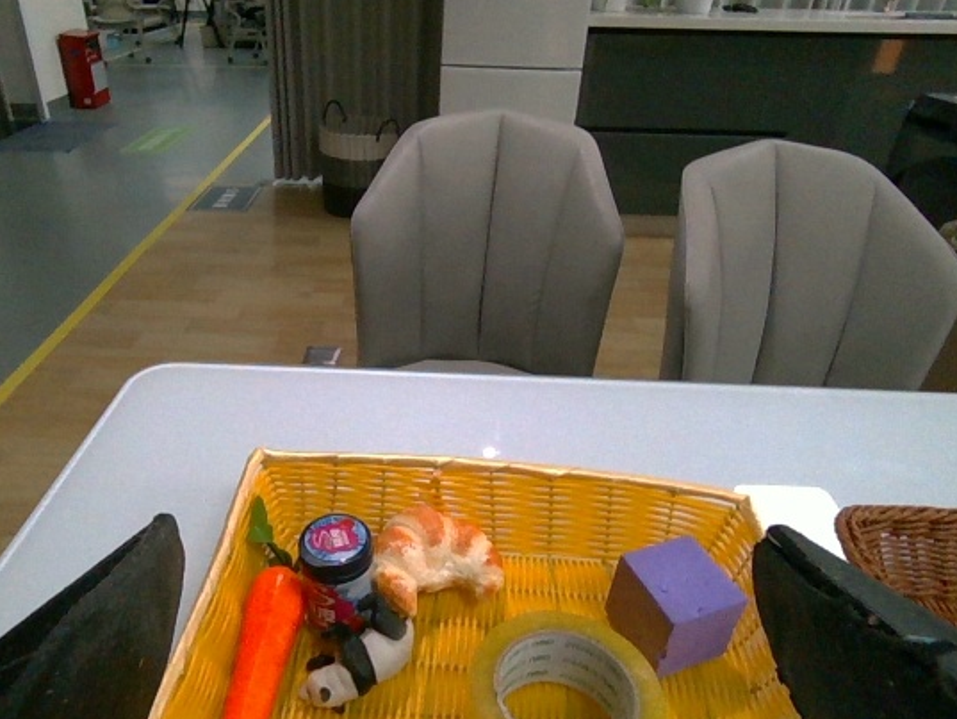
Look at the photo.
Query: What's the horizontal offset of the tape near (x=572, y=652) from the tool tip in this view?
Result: Right 98 millimeters.
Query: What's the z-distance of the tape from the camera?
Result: 427 millimeters.
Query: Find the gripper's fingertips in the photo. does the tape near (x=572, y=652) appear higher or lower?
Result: Lower.
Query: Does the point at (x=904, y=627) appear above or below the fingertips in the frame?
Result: Below.
